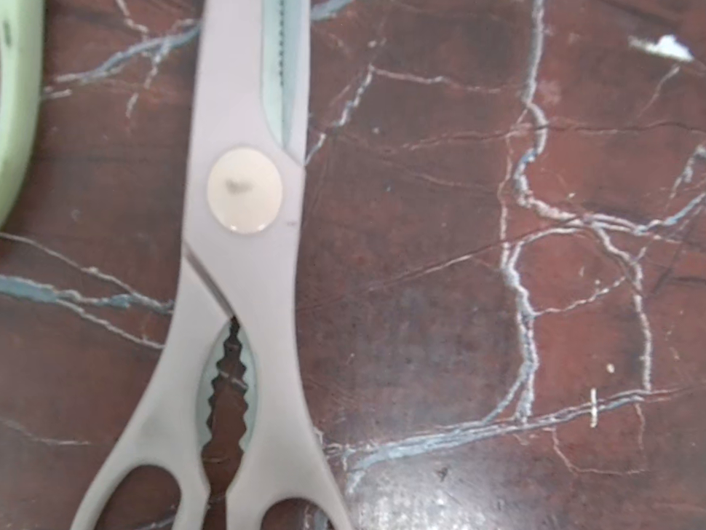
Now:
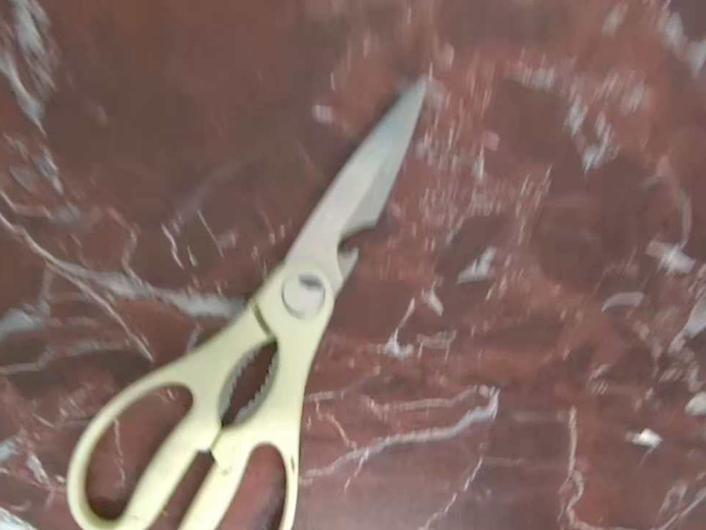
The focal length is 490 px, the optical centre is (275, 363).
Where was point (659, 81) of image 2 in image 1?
out of view
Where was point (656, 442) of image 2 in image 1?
[684, 58]
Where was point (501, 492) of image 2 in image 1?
[403, 136]
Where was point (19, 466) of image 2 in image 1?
out of view
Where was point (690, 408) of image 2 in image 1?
out of view
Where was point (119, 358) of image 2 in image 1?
out of view
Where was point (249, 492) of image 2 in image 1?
out of view
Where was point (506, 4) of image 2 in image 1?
out of view
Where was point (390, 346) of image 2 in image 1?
out of view
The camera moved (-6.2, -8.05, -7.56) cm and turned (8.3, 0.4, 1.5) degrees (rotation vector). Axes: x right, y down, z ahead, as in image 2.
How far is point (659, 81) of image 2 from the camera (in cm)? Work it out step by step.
In image 1: out of view, so can't triangulate
Depth by eye ≈ 19.2 cm
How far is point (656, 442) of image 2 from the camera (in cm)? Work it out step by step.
In image 1: (684, 58)
Lens distortion: small, but non-square pixels can throw off triangulation
Depth by eye ≈ 19.7 cm
